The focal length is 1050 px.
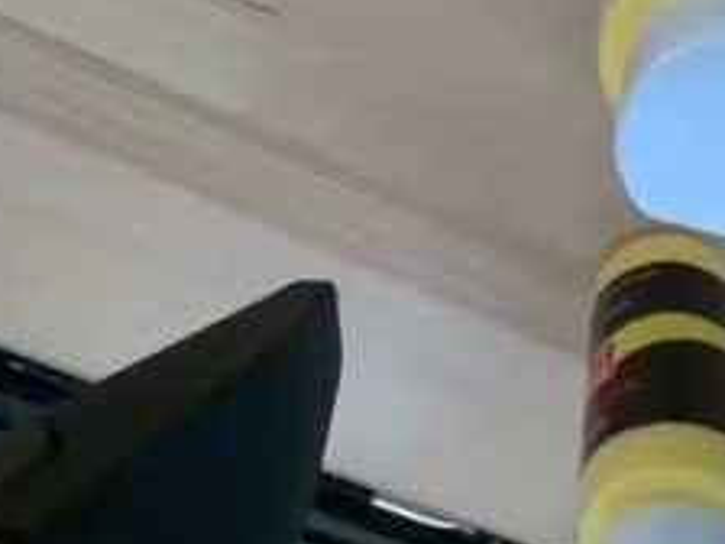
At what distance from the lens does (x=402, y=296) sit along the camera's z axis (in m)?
0.257

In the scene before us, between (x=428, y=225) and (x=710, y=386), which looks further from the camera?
(x=428, y=225)

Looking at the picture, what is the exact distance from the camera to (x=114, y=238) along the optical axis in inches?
10.51

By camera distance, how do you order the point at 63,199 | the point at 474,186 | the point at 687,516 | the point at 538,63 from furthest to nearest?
the point at 63,199, the point at 474,186, the point at 538,63, the point at 687,516

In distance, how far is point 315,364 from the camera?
10.5 cm

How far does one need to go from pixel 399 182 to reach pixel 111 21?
69mm

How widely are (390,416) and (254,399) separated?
0.627 ft

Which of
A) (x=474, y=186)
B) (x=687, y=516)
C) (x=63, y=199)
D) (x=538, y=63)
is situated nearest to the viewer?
(x=687, y=516)

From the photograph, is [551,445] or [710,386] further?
[551,445]

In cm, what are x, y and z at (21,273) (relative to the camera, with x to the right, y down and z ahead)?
(-8.0, -0.1, 28.0)

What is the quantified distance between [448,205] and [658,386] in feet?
0.234

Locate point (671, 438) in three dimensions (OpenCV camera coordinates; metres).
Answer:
(0.053, 0.029, 0.178)

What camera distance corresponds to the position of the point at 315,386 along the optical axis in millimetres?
105

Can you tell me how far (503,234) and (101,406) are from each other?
0.166 m

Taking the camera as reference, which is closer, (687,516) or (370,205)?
(687,516)

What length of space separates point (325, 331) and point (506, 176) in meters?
0.130

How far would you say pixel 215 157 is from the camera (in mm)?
247

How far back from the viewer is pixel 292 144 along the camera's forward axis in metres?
0.240

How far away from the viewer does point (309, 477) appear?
10.5cm

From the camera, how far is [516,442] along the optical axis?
27.6cm

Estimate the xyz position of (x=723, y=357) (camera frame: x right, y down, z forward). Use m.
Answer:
(0.069, 0.017, 0.195)

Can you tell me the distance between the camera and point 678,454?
0.573ft

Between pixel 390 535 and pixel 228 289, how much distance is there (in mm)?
86
